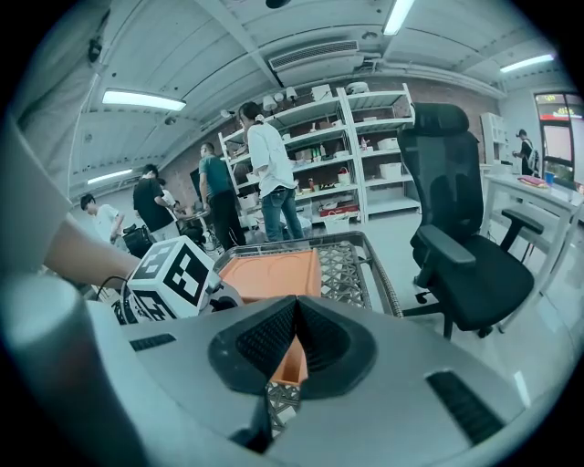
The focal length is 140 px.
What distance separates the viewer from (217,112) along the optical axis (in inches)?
90.42

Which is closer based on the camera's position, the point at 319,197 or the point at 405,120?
the point at 405,120

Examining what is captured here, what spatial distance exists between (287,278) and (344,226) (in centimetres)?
170.8

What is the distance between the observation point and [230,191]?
6.085 feet

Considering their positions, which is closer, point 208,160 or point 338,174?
point 208,160

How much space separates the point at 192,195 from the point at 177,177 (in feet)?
2.776

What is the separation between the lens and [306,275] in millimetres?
260

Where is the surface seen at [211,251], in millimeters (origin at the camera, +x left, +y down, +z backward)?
(1698, 433, -2506)

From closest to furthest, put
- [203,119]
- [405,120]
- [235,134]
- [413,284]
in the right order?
[413,284] < [405,120] < [235,134] < [203,119]

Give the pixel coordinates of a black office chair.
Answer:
[455,245]

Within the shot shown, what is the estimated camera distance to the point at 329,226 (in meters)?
1.885

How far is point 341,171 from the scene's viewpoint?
1903 mm

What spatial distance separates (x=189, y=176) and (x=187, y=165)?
0.306 metres

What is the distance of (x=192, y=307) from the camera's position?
112mm

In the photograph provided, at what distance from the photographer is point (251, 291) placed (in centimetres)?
24.8

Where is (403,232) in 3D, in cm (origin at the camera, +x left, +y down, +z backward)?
(-135.7, 3.0, -148.2)

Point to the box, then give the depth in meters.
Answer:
[268,273], 0.294 meters

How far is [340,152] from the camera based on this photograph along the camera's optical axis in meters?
1.761

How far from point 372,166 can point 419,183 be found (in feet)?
6.533
